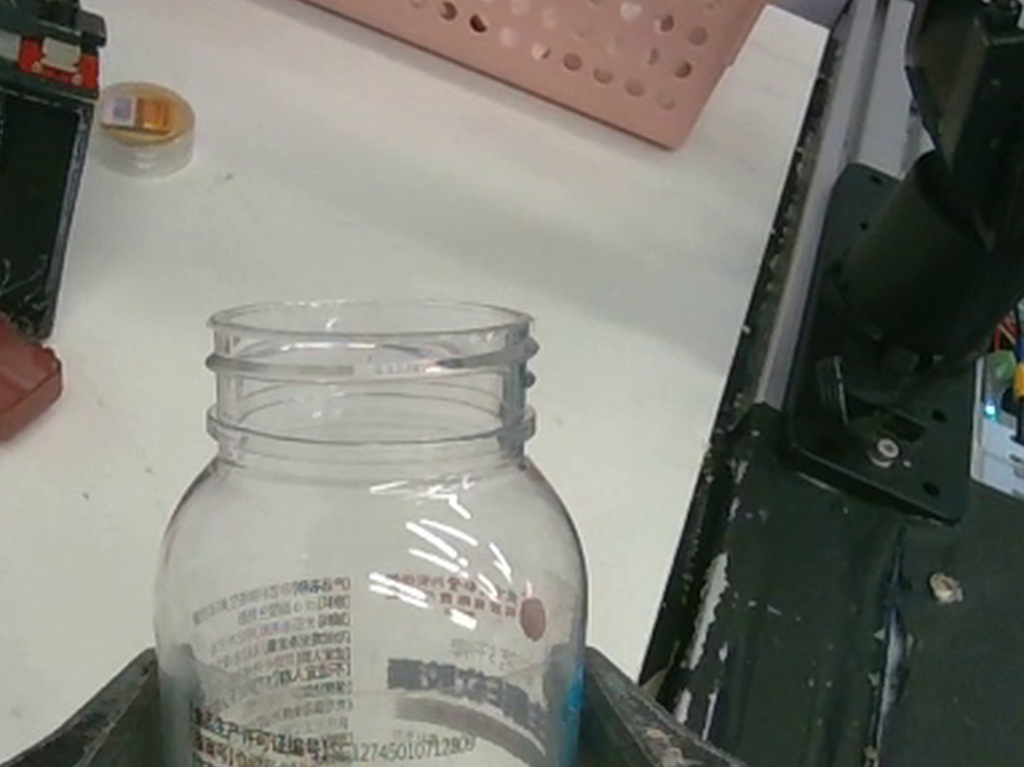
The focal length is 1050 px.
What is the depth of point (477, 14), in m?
0.451
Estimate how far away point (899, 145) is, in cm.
51.0
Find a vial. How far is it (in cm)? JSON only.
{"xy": [370, 591], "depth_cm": 10.4}
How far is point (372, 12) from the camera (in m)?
0.466
